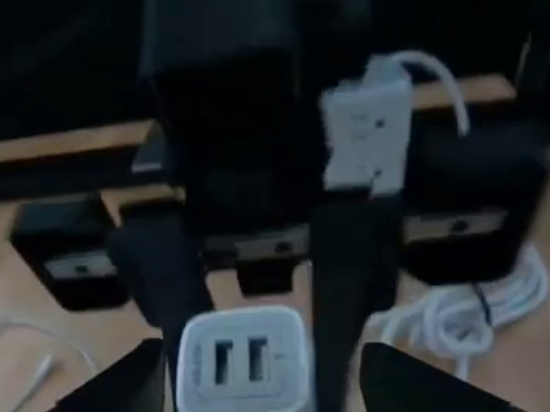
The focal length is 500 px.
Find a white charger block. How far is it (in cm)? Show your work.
Pixel: (246, 405)
Edges: (177, 397), (313, 387)
Size in pixels = √((313 − 177)² + (397 − 387)²) = 136 px
Real size ≈ 3.2 cm
Depth = focal length × real size ÷ size in pixels = 500 × 3.2 ÷ 136 = 11.8 cm
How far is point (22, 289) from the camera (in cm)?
46.2
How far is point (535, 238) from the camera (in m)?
0.395
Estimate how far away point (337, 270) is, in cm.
15.6
